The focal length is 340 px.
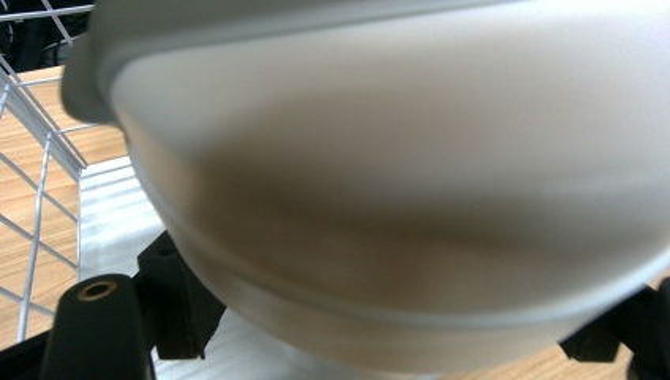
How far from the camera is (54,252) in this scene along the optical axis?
5.21 inches

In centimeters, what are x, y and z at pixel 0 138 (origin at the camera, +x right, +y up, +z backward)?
(-19.3, 3.0, -19.7)

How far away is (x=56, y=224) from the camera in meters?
0.160

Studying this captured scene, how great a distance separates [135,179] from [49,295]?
0.060 m

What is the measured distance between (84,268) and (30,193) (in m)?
0.072

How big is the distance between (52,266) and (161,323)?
12.1 centimetres

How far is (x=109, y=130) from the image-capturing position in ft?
0.665

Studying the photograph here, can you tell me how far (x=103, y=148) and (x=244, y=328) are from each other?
0.468ft

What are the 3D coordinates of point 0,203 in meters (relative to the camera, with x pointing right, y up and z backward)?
(-0.170, -0.007, -0.174)

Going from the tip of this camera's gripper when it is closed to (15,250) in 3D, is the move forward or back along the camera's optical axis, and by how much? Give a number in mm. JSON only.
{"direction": "forward", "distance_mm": 45}

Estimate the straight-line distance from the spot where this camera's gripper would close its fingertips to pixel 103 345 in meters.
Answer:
0.078

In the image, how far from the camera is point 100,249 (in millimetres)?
146

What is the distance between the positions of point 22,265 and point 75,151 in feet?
0.191

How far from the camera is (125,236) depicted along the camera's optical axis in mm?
150

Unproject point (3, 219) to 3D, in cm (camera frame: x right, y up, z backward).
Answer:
(-11.1, -1.0, -11.4)

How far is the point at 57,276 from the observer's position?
148mm

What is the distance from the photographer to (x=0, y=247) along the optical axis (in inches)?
6.29

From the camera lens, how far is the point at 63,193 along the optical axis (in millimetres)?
169

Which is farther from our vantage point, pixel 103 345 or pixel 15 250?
pixel 15 250

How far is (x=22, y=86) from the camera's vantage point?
0.477ft

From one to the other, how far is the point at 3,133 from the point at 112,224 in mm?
115
